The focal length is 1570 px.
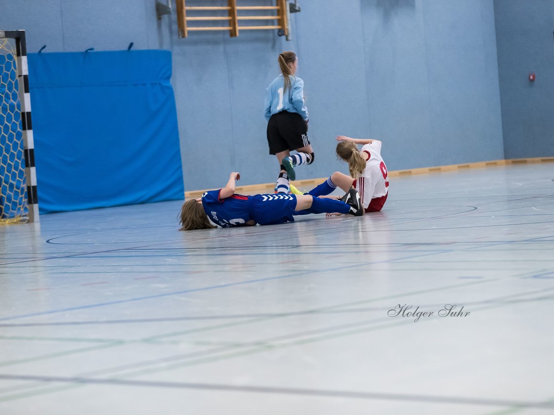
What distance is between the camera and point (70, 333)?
4213 millimetres

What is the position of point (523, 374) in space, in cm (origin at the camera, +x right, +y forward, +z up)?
(44, 280, -30)

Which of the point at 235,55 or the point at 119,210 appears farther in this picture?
the point at 235,55

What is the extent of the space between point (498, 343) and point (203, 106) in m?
20.8

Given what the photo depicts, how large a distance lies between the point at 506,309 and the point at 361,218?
23.0 feet

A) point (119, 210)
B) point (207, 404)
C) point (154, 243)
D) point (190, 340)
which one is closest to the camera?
point (207, 404)

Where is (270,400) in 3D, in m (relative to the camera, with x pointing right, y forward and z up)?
(-0.01, 2.73, -0.34)

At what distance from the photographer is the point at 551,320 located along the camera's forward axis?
3572 millimetres

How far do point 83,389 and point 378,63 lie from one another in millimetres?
24675

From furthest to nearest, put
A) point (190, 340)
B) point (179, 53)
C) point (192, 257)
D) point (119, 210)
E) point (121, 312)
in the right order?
point (179, 53) > point (119, 210) > point (192, 257) > point (121, 312) > point (190, 340)

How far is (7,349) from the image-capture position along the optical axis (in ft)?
12.8

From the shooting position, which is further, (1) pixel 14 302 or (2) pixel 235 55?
(2) pixel 235 55

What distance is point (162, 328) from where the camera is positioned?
412 centimetres

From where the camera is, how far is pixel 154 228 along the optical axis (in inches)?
483

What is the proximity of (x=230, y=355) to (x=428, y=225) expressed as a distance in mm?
5761

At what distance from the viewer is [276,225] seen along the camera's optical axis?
11117mm

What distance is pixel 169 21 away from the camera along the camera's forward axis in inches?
918

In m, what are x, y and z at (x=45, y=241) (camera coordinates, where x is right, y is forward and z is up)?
(-1.66, 11.28, -0.25)

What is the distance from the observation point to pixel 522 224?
825 cm

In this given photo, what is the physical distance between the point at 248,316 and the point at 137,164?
18.0 metres

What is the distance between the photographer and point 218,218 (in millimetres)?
11069

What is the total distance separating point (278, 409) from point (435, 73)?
87.3ft
